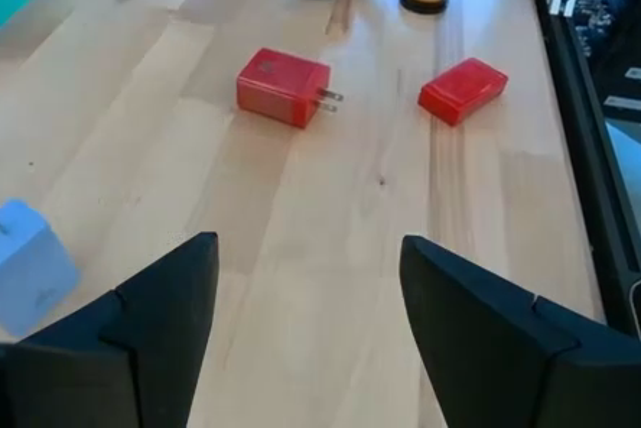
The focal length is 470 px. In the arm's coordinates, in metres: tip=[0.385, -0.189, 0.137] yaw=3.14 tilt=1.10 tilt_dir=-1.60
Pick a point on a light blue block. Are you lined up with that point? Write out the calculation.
Light blue block: pixel (15, 278)
Going straight down, the gripper lands at: (272, 424)
Error right in the picture: about -0.121 m
Error up in the picture: about 0.050 m
Picture right, in the arm's axes = (cos(yaw), sin(yaw)) = (cos(3.14), sin(3.14)) = (-1.000, 0.002)
Picture up, in the arm's axes = (-sin(yaw), cos(yaw)) = (-0.002, -1.000)
Move = error right * picture right + error up * picture up = -0.121 * (-1.000, 0.002) + 0.050 * (-0.002, -1.000) = (0.121, -0.050) m
New position = tip + move = (0.385, -0.189) + (0.121, -0.050) = (0.506, -0.239) m
Distance to move = sqrt(0.121^2 + (-0.050)^2) = 0.131 m
Lined up (within 0.02 m)? 0.131 >= 0.02, so no
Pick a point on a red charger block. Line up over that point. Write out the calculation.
Red charger block: pixel (469, 83)
Going straight down, the gripper lands at: (272, 424)
Error right in the picture: about 0.148 m
Error up in the picture: about 0.224 m
Picture right, in the arm's axes = (cos(yaw), sin(yaw)) = (cos(3.14), sin(3.14)) = (-1.000, 0.002)
Picture up, in the arm's axes = (-sin(yaw), cos(yaw)) = (-0.002, -1.000)
Move = error right * picture right + error up * picture up = 0.148 * (-1.000, 0.002) + 0.224 * (-0.002, -1.000) = (-0.148, -0.224) m
New position = tip + move = (0.385, -0.189) + (-0.148, -0.224) = (0.237, -0.413) m
Distance to move = sqrt((-0.148)^2 + (-0.224)^2) = 0.268 m
Lined up already (within 0.02 m)? 0.268 >= 0.02, so no
